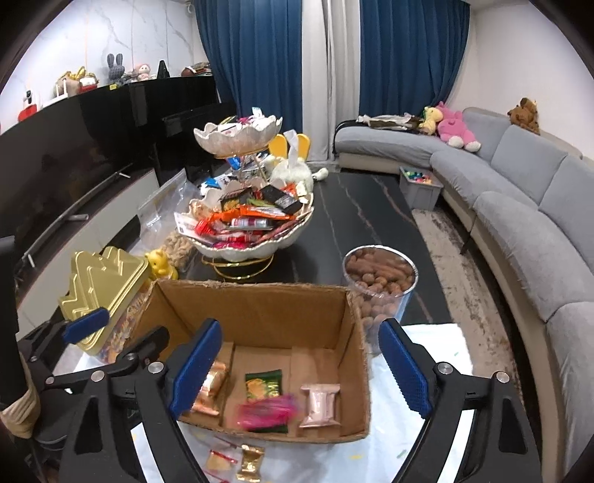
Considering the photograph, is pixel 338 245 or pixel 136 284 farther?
pixel 338 245

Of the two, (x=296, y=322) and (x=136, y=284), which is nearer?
(x=296, y=322)

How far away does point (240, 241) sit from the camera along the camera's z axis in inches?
16.24

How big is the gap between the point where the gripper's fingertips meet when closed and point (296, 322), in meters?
0.147

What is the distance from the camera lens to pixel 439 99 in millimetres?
1658

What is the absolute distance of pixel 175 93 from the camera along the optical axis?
4.693 ft

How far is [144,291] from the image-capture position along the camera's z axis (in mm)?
335

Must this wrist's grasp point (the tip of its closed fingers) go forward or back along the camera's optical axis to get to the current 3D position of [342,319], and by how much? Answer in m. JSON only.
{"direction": "forward", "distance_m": 0.127}

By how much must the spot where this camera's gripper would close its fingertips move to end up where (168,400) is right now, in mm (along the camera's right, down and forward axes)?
(-51, 18, -66)

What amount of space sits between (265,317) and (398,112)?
99.55 inches

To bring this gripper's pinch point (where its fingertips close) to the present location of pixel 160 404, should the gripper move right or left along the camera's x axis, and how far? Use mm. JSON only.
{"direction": "left", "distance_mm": 51}

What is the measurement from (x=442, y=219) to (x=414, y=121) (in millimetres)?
977

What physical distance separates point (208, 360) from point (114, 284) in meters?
0.307

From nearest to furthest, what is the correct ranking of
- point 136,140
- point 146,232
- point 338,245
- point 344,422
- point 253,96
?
1. point 344,422
2. point 146,232
3. point 338,245
4. point 136,140
5. point 253,96

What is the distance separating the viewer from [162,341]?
13.5 centimetres

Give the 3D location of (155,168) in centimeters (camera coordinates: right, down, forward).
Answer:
(-105.3, -63.2, 134.0)

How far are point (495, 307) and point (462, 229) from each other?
25.02 inches

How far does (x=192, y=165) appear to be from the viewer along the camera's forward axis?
1.764 metres

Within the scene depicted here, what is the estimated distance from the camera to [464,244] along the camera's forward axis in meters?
1.065

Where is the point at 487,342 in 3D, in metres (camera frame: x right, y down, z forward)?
(0.769, 0.355, 0.659)

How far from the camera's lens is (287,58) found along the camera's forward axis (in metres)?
1.628

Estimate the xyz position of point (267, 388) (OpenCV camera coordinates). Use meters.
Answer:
(-0.044, 0.178, 0.269)

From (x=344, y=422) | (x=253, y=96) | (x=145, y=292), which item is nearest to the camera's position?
(x=344, y=422)

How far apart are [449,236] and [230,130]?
134.4 cm

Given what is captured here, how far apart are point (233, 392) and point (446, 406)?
0.292 metres

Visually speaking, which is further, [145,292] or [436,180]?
[436,180]

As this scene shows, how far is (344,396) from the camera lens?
22.4 centimetres
